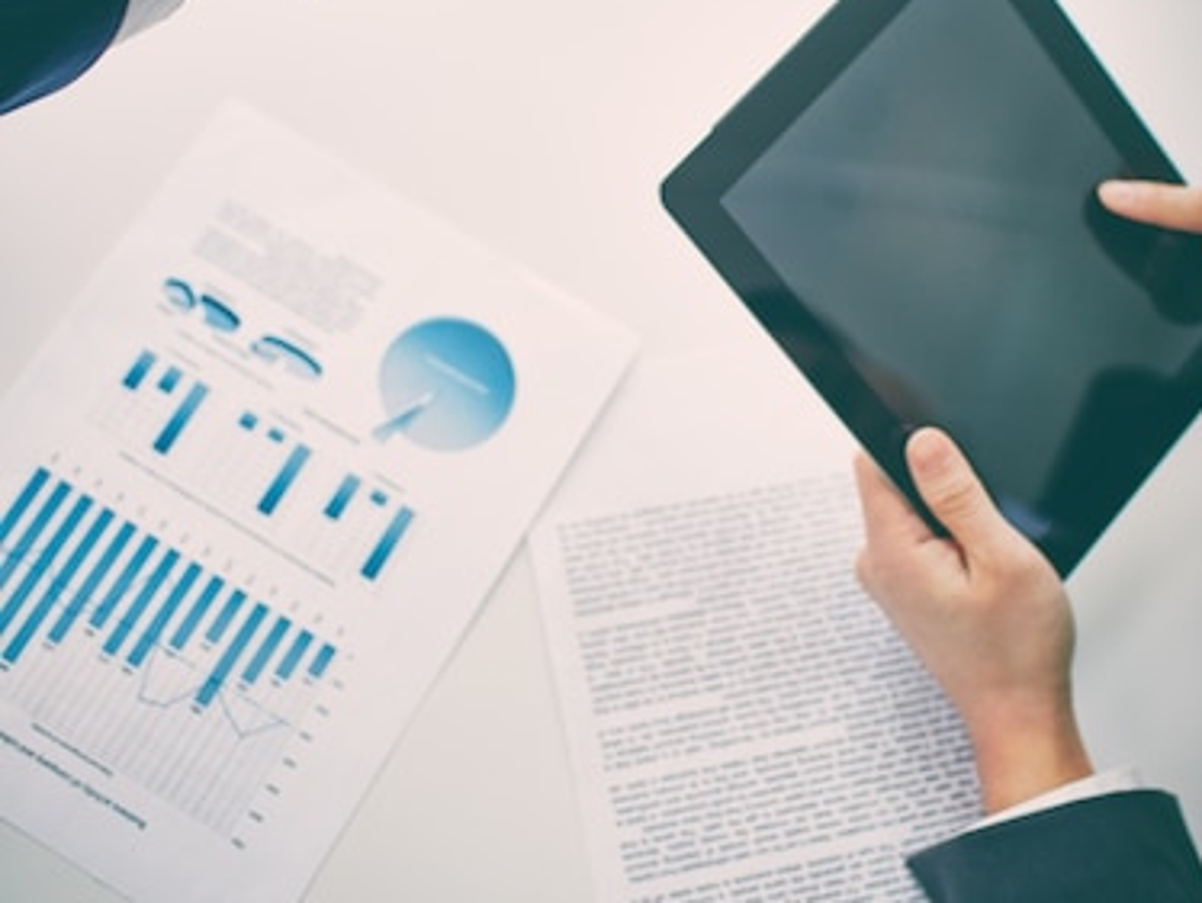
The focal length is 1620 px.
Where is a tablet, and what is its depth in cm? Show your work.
Location: (965, 232)
Edges: (830, 14), (1132, 490)
Apparent span = sqrt((1132 - 830)^2 + (490 - 14)^2) = 564 px
Actual span ≈ 22.9 cm
Distance = focal length * actual span / apparent span = 1620 * 22.9 / 564 = 65.8 cm
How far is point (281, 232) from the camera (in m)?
0.678
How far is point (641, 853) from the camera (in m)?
0.625
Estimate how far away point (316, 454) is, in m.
0.654
